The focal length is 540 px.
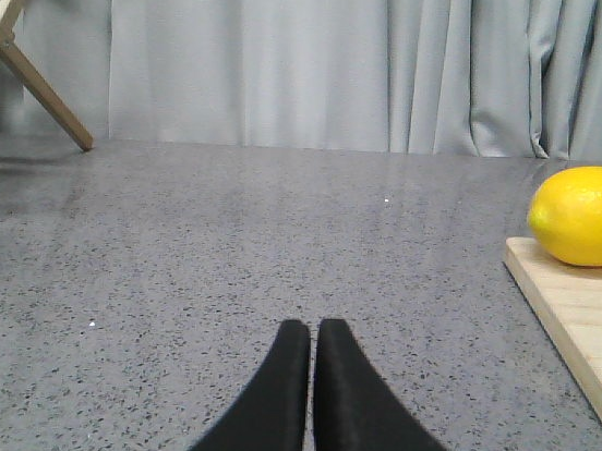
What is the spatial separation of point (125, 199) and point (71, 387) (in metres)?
0.268

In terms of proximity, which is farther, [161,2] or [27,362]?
[161,2]

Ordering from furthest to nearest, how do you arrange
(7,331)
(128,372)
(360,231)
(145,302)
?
(360,231)
(145,302)
(7,331)
(128,372)

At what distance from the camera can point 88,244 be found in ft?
1.348

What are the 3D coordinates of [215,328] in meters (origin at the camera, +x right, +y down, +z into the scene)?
(-0.048, 0.058, 0.309)

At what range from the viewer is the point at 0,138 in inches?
27.74

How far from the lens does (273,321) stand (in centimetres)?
31.6

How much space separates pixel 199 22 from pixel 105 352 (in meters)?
0.489

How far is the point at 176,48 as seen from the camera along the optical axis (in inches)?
26.44

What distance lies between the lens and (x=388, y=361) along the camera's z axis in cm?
28.3

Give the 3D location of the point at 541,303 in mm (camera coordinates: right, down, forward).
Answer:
(141, 46, 316)

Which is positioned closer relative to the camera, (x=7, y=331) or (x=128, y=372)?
(x=128, y=372)

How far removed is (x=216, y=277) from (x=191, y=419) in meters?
0.135

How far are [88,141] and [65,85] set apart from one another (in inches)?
3.85

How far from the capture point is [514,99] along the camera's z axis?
2.179 ft

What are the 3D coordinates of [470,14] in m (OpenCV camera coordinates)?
(0.203, -0.253, 0.635)

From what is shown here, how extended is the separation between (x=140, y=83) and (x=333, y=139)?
258 millimetres

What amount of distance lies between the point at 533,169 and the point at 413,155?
0.478 ft

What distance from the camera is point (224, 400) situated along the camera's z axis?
0.835 ft

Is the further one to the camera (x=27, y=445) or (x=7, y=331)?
(x=7, y=331)

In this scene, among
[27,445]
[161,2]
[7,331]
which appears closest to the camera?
[27,445]

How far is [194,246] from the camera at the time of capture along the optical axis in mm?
411

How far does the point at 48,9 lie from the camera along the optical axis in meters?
0.657
